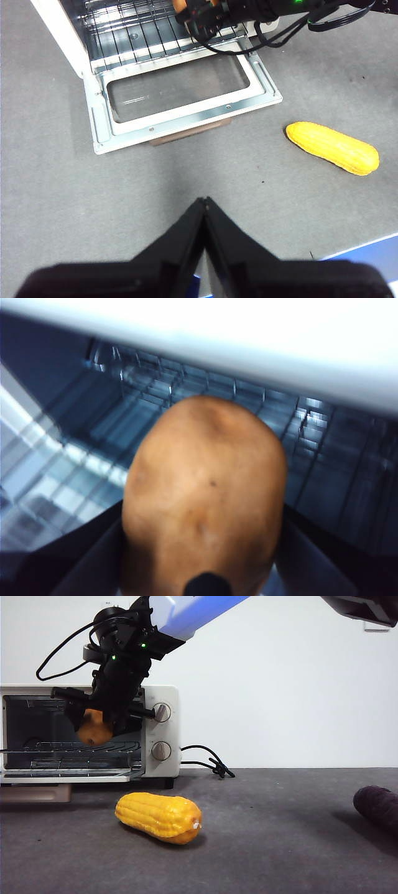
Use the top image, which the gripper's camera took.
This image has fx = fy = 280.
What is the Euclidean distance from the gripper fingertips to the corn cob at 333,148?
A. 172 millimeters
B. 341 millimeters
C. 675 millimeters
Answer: B
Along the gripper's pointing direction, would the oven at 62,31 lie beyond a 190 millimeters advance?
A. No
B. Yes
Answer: B
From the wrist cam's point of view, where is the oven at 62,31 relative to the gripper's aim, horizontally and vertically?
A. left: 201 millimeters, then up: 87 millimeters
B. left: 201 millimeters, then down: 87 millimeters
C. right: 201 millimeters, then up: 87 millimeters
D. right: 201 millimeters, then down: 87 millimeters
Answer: A
